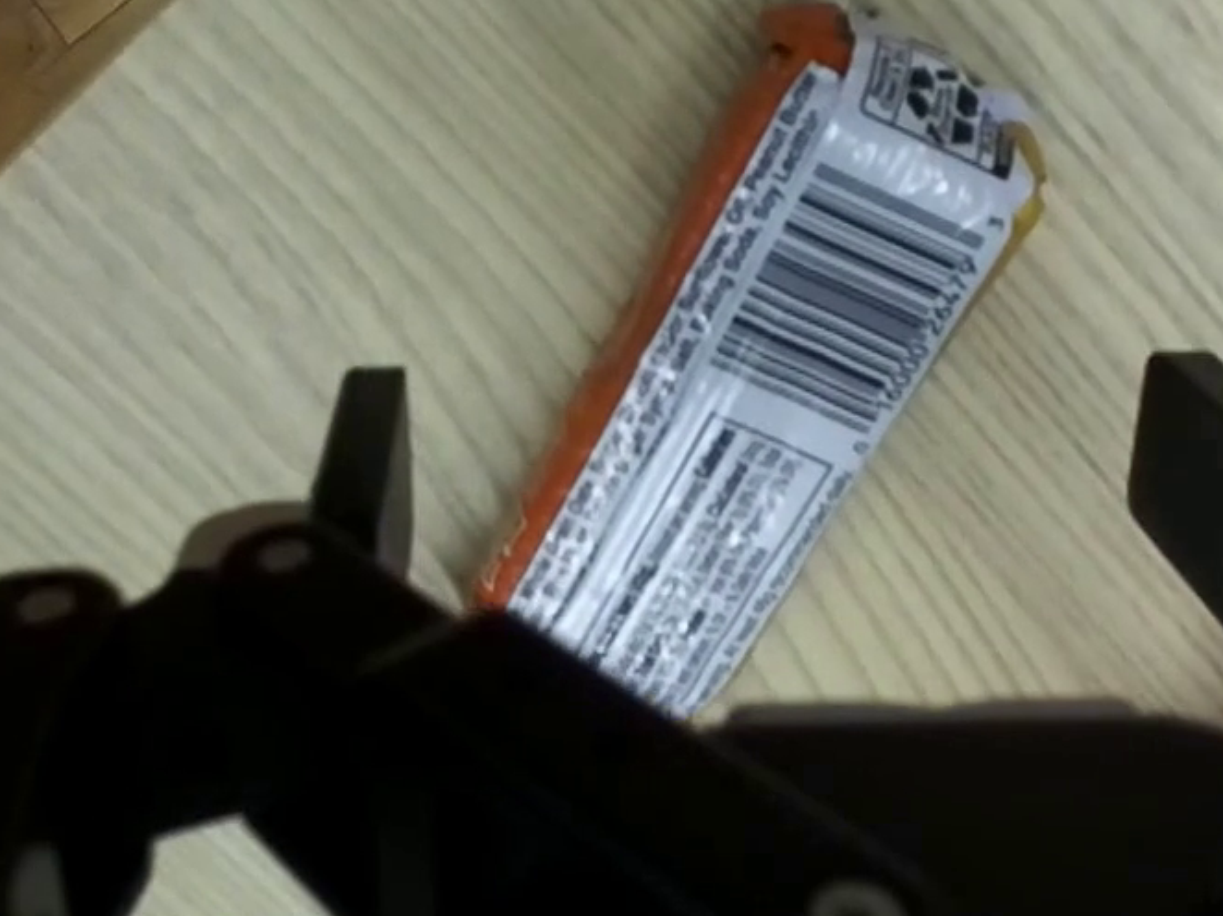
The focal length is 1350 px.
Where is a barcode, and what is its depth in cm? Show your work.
Position in the image: (865, 279)
Opposite edges: (798, 403), (906, 201)
Apparent span = √((906 − 798)² + (403 − 201)²) = 229 px
True span ≈ 3.1 cm
Depth = focal length × true span / apparent span = 1350 × 3.1 / 229 = 18.3 cm
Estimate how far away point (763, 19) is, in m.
0.19
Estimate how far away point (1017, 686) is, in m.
0.23
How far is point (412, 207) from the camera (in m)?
0.21
